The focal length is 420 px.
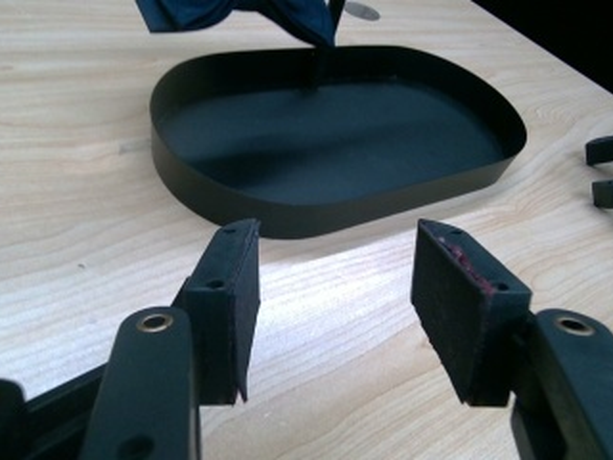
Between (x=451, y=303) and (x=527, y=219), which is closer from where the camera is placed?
(x=451, y=303)

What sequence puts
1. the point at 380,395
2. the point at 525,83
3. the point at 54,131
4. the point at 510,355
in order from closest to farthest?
the point at 510,355 < the point at 380,395 < the point at 54,131 < the point at 525,83

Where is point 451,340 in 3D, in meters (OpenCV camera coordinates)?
(0.029, 0.022, 0.084)

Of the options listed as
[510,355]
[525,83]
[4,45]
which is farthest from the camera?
[525,83]

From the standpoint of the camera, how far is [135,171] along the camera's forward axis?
242 millimetres

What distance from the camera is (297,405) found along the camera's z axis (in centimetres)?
17.8

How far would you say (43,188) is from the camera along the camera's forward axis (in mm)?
218

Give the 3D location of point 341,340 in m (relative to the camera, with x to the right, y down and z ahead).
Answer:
(0.017, 0.054, 0.204)

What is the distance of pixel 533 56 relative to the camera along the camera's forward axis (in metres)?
0.548

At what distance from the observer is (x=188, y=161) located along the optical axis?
256 millimetres

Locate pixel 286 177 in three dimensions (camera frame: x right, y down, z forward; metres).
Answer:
(-0.013, -0.034, 0.270)

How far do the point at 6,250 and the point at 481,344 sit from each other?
208 millimetres

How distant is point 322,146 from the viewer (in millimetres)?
300

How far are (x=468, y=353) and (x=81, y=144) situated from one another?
248 mm

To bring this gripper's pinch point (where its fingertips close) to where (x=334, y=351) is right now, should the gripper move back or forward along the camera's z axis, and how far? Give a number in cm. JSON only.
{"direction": "forward", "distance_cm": 8.6}

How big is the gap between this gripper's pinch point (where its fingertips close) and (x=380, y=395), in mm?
107

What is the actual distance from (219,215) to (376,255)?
0.094m

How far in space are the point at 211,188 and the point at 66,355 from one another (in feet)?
0.327

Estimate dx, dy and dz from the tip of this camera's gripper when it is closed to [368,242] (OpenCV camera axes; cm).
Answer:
(3.0, 0.0, 13.8)

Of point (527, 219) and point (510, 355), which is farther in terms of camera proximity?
point (527, 219)

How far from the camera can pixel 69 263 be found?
0.194 m

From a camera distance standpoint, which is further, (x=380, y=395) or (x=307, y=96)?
(x=307, y=96)

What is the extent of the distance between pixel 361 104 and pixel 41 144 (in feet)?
0.778

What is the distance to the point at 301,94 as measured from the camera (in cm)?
33.9

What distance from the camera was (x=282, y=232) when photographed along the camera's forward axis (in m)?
0.231

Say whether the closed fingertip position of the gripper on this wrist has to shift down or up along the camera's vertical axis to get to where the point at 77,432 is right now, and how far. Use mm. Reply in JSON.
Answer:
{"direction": "down", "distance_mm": 22}

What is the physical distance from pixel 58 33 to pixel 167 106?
0.129 metres
